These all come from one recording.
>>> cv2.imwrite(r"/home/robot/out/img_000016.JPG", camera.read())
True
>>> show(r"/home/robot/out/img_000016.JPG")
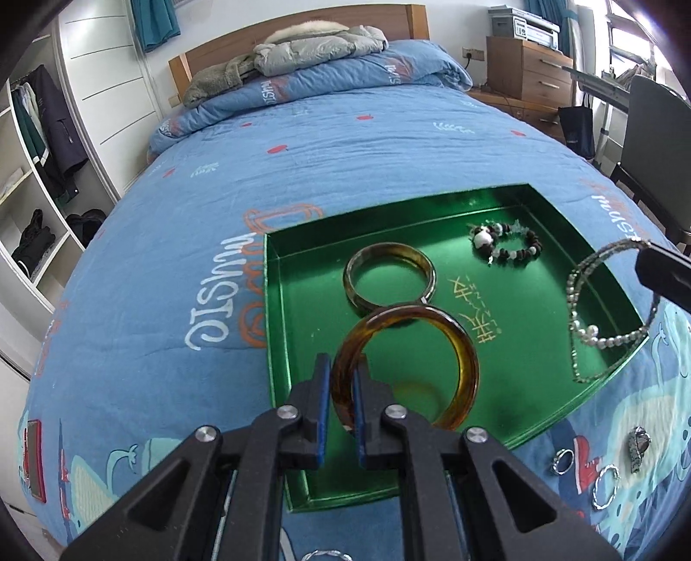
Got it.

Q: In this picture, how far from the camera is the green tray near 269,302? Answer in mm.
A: 191 millimeters
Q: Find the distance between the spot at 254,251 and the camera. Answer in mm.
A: 274 millimeters
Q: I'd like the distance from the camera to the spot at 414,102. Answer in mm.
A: 663 millimeters
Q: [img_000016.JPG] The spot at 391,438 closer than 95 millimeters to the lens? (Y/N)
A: Y
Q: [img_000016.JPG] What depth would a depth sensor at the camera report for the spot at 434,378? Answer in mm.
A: 165 millimeters
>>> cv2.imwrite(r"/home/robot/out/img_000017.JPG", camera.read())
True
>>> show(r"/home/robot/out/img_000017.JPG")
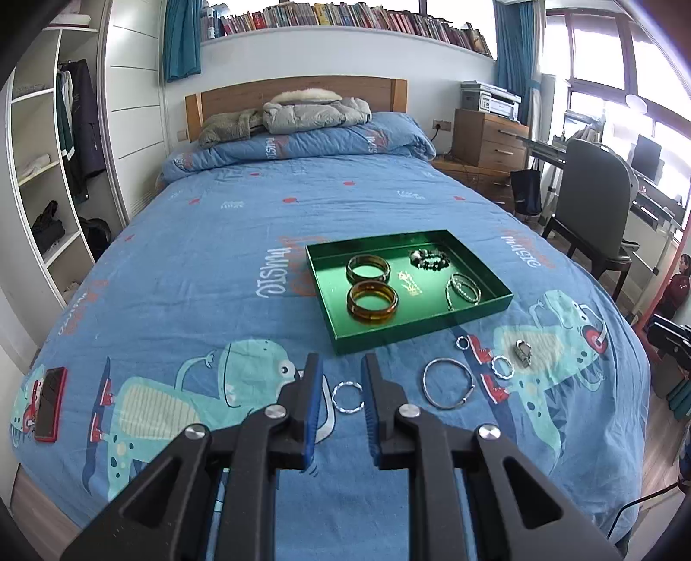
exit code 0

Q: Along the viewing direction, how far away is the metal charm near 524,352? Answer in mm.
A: 320 millimeters
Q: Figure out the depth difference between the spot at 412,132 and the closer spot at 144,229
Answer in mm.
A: 636 millimeters
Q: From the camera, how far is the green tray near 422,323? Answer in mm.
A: 337 millimeters
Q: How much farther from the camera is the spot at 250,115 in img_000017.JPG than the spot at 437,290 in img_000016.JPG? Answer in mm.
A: 968 millimeters
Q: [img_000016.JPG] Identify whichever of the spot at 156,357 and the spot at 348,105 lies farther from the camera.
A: the spot at 348,105
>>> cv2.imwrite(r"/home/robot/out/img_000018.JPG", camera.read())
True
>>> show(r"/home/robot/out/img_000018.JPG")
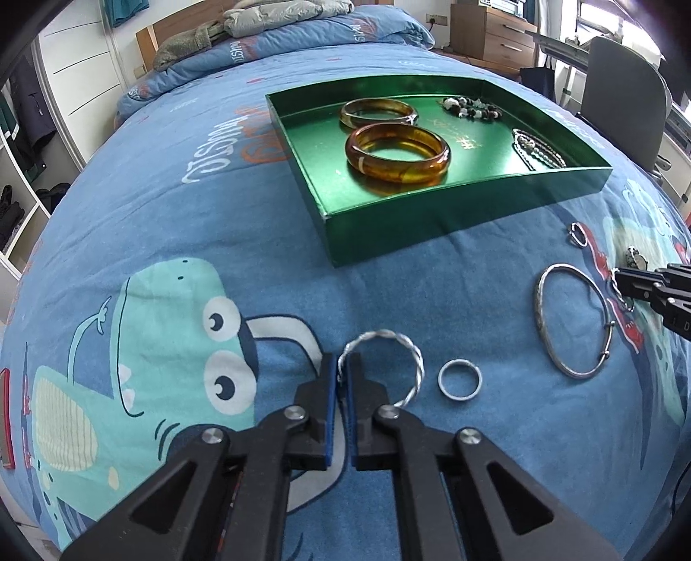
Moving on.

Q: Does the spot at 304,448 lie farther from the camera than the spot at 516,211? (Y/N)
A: N
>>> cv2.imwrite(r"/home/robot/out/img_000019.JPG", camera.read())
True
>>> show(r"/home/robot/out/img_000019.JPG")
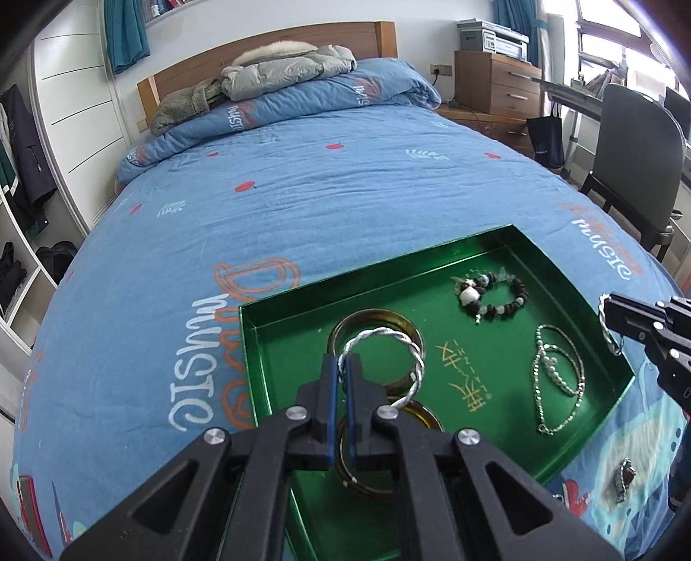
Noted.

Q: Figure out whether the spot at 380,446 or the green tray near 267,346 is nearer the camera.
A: the spot at 380,446
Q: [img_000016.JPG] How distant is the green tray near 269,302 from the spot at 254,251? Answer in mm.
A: 106 millimeters
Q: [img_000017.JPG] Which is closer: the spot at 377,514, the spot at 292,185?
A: the spot at 377,514
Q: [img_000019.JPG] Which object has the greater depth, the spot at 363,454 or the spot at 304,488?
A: the spot at 304,488
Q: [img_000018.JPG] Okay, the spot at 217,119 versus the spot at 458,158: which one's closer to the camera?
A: the spot at 458,158
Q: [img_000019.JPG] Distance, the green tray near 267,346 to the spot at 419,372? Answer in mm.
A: 128 millimeters
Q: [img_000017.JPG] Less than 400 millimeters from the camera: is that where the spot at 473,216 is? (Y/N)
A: N
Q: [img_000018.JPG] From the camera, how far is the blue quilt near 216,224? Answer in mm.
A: 160 millimeters
